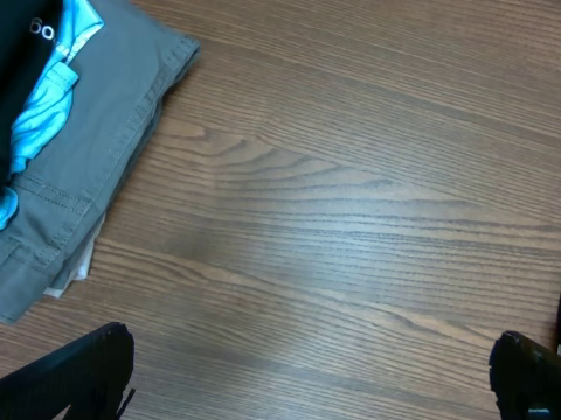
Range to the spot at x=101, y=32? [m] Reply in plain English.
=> The camera sees the spot at x=101, y=32 at a depth of 0.306 m.
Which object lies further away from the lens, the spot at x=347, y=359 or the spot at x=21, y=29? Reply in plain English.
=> Checking the spot at x=347, y=359 against the spot at x=21, y=29, the farther from the camera turns out to be the spot at x=347, y=359.
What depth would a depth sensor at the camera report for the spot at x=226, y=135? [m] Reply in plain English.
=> The spot at x=226, y=135 has a depth from the camera of 0.367 m.
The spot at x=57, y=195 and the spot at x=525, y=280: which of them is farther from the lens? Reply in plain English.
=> Between the spot at x=57, y=195 and the spot at x=525, y=280, the one lying at greater depth is the spot at x=525, y=280.
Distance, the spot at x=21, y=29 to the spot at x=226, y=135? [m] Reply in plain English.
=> The actual distance between the spot at x=21, y=29 and the spot at x=226, y=135 is close to 0.164 m.
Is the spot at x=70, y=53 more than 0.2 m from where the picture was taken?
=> yes
